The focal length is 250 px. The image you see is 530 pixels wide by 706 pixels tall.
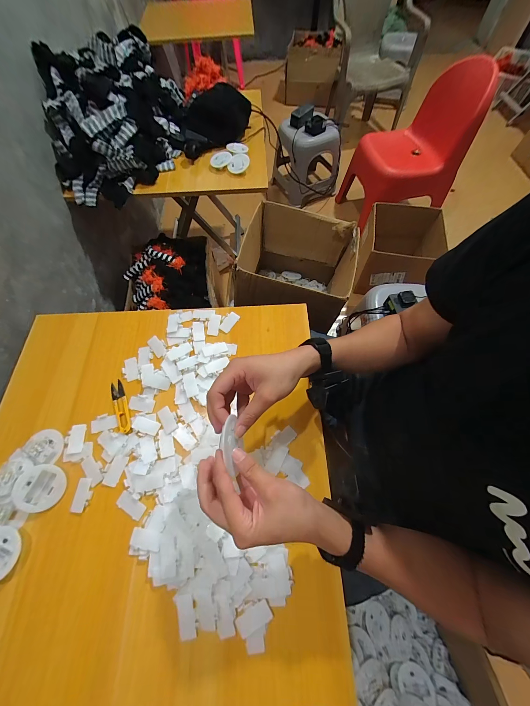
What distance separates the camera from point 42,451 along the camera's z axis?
16.50 inches

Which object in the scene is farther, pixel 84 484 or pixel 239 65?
pixel 239 65

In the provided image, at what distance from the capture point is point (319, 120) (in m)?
1.14

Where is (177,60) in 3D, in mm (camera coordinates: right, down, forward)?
(-490, -1629, 1389)

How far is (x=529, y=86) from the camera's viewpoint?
1.55m

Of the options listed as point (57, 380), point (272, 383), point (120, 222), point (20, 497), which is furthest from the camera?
point (120, 222)

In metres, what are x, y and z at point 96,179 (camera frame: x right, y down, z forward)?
(-0.457, -0.473, 0.678)

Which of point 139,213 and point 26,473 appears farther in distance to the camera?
point 139,213

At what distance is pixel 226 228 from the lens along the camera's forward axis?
1.35 m

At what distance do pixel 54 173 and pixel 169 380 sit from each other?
0.70 meters

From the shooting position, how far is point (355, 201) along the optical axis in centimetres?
144.5

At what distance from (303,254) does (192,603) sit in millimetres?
830

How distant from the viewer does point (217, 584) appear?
1.133 ft

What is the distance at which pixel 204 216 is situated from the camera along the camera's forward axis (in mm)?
1276

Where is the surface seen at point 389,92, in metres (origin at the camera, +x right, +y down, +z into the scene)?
(0.692, -1.449, 1.387)

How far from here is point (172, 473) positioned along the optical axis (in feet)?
1.34

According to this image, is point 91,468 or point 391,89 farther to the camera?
point 391,89

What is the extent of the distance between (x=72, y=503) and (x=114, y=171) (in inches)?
32.35

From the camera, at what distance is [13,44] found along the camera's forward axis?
576 mm

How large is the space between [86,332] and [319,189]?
135.0 cm

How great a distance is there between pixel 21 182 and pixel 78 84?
296mm

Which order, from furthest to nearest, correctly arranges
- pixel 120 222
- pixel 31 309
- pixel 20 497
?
pixel 120 222 > pixel 31 309 > pixel 20 497

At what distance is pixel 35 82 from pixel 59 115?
0.07 m
